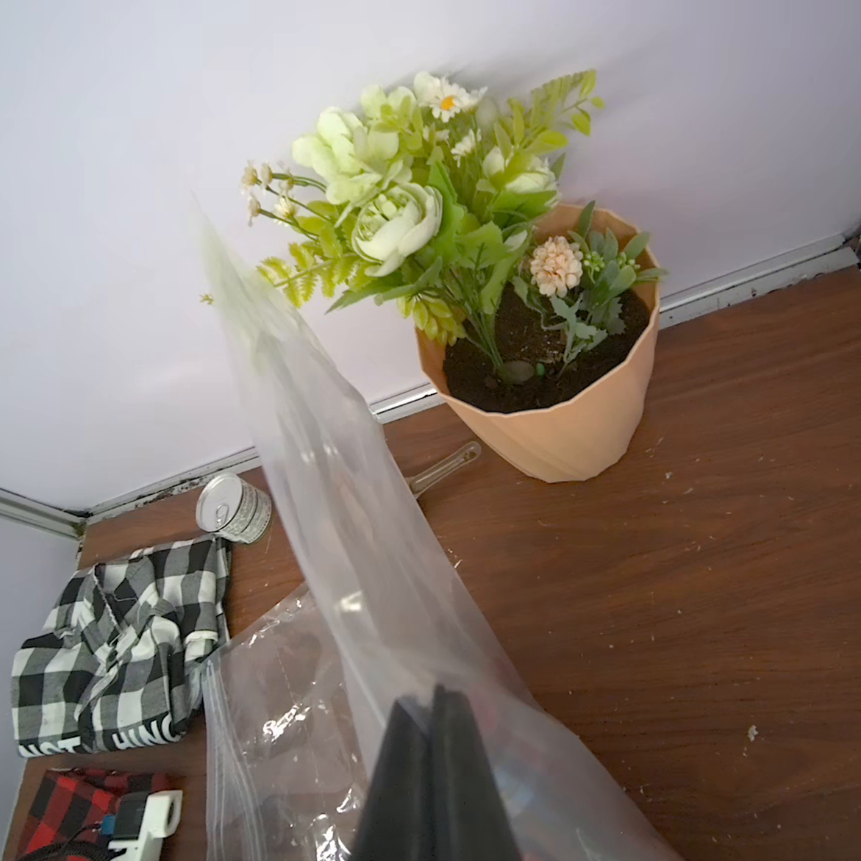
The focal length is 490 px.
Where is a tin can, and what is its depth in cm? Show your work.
Location: (236, 506)
Edge pixels: (201, 494), (268, 523)
Apparent span = sqrt((268 - 201)^2 + (523 - 494)^2) = 73 px
Actual span ≈ 10.0 cm
Depth = focal length * actual span / apparent span = 490 * 10.0 / 73 = 67.1 cm
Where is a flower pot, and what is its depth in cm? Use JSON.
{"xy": [559, 442], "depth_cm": 43.0}
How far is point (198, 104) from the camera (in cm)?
37.2
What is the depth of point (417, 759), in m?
0.076
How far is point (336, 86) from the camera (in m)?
0.366
